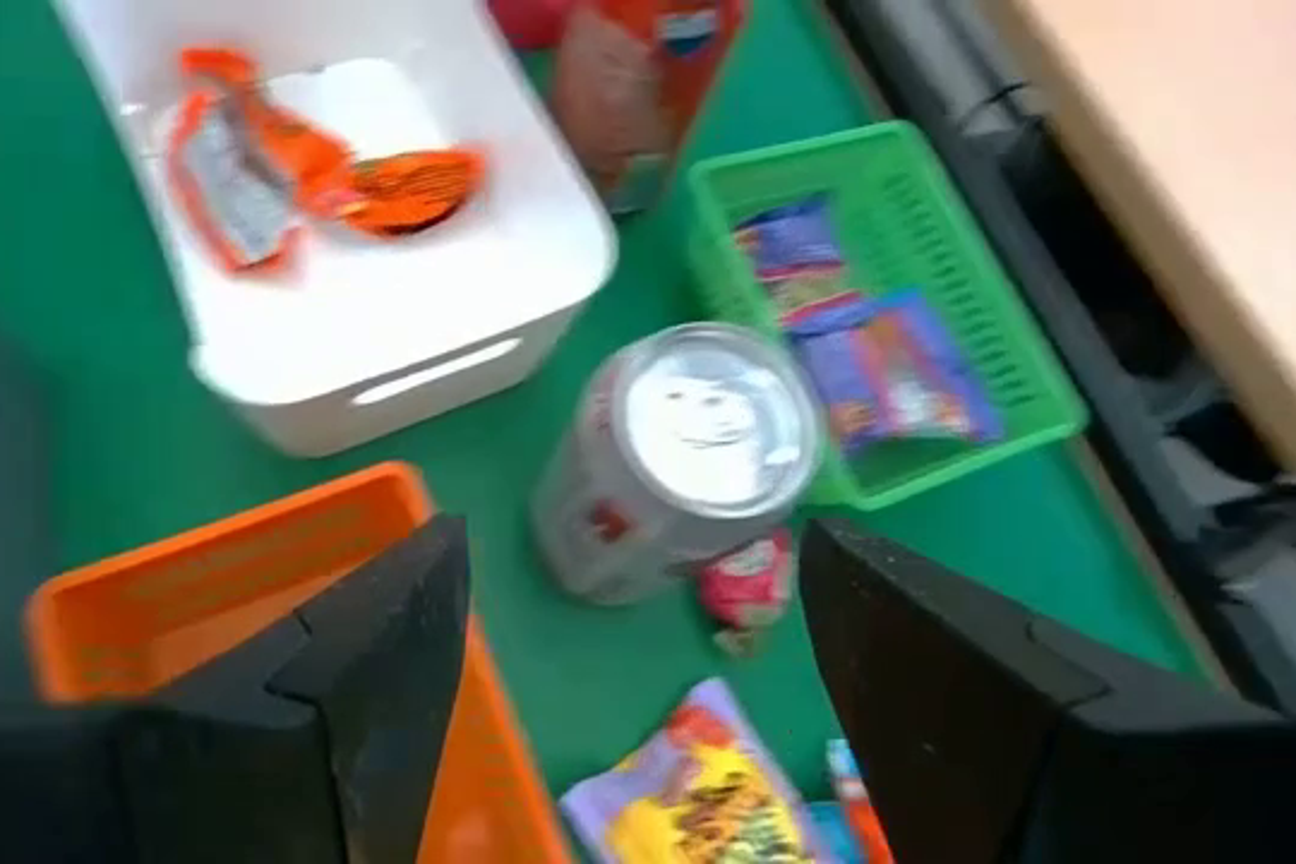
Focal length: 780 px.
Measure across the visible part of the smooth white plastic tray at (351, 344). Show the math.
Physical size ≈ 13.9 cm
Edges: (161, 239), (536, 99)
Size in pixels = √((536 - 161)² + (239 - 99)²) = 400 px
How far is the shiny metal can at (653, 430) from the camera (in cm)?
20.2
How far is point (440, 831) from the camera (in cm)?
26.2
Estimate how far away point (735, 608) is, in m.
0.294
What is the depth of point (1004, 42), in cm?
46.4
